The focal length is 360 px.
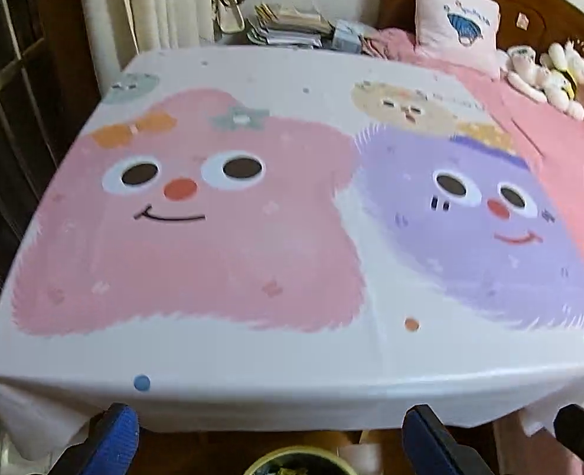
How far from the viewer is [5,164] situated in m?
0.57

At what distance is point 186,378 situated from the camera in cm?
24.8

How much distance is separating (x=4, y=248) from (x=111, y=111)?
0.36 metres

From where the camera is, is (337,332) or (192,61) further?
(192,61)

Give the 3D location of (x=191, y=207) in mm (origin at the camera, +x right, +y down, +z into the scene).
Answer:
(-102, -33, 363)

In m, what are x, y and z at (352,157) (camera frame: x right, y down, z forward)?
(0.074, -0.101, 0.444)

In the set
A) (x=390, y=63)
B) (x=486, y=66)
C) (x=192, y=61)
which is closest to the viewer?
(x=192, y=61)

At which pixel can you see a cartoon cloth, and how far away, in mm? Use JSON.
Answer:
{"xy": [283, 238], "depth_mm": 344}

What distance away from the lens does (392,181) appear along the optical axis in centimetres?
42.2

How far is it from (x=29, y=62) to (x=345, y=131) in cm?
70.9

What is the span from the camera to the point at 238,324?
0.924 ft

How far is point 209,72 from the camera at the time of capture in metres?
0.59

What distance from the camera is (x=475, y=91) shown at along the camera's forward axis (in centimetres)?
105.1

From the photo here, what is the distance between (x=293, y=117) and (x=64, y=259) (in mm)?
343

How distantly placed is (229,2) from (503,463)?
4.793ft

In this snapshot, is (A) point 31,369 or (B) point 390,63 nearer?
(A) point 31,369

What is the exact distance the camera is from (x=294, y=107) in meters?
0.51

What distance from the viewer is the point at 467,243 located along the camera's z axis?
0.37m
